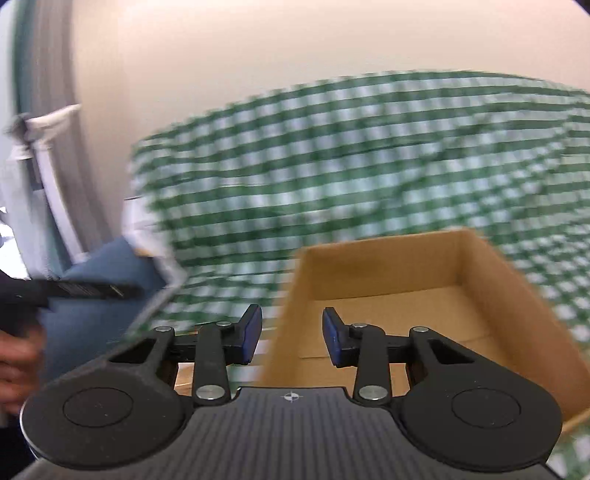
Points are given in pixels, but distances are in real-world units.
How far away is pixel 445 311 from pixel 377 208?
31.0cm

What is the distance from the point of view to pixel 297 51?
682 millimetres

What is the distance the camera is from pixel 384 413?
0.159 feet

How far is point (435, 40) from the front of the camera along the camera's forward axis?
23.33 inches

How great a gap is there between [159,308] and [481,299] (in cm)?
63.9

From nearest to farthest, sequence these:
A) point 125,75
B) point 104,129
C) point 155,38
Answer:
point 155,38 → point 125,75 → point 104,129

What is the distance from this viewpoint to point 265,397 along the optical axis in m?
0.056

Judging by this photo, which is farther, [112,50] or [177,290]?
[112,50]

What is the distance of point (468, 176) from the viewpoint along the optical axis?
553mm

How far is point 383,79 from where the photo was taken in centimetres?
57.7

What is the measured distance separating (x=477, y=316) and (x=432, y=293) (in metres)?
0.095

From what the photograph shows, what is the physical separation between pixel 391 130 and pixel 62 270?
3.748ft

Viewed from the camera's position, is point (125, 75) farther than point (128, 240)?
Yes

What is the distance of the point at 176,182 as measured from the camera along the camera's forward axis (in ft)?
2.157

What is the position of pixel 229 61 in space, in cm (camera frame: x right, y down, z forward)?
(-20.0, -59.1, 71.7)

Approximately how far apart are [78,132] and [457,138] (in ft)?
4.375

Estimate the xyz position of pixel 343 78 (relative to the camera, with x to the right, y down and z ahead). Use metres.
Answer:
(0.129, -0.427, 0.599)

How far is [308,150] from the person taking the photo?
2.083 ft

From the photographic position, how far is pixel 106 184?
94.7cm

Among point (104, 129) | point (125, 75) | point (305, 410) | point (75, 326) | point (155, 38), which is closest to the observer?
point (305, 410)

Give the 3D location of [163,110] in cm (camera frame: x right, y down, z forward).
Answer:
(-45.0, -47.8, 80.3)

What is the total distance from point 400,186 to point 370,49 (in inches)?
17.84
